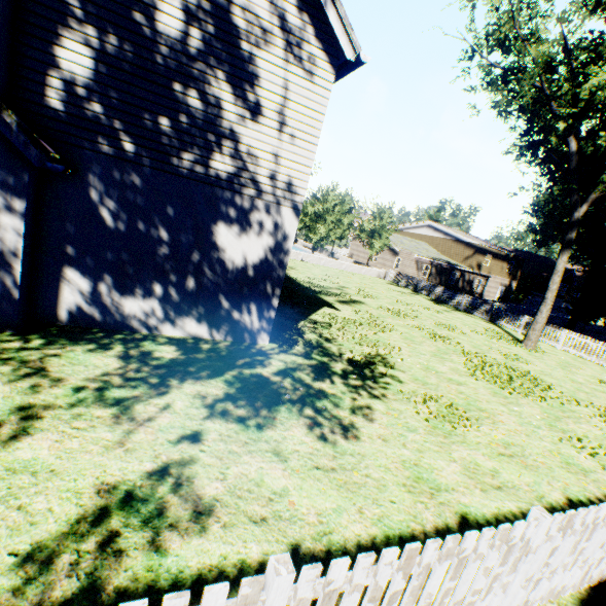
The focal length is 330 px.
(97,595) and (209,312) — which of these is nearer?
(97,595)

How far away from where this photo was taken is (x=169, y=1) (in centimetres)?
584

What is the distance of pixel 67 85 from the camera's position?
5671 millimetres

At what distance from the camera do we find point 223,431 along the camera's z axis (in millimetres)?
4893

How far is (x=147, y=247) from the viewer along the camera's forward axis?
693 cm

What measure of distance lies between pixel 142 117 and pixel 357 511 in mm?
7476

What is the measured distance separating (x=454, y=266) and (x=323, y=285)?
25.8 m

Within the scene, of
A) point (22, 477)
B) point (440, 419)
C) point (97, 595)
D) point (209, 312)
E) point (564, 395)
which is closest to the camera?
point (97, 595)

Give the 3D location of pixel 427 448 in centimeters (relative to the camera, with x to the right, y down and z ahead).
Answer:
(221, 258, 591)

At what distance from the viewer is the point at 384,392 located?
303 inches

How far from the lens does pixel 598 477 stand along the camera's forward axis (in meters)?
6.48

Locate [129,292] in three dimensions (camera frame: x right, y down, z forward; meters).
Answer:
(-3.76, -0.22, 7.06)

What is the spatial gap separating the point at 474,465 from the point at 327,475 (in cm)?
292

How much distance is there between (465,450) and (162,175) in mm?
7944

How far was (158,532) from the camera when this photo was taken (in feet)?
10.6

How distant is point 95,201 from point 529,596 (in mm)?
8489

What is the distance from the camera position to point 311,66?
704 cm

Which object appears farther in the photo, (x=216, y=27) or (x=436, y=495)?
(x=216, y=27)

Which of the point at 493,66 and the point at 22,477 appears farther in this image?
the point at 493,66

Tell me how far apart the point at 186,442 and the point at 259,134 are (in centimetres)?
616

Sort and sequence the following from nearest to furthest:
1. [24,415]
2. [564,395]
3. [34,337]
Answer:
[24,415] → [34,337] → [564,395]

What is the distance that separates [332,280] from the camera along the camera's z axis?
24366mm

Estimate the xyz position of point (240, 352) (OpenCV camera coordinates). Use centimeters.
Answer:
(-149, 116, 776)
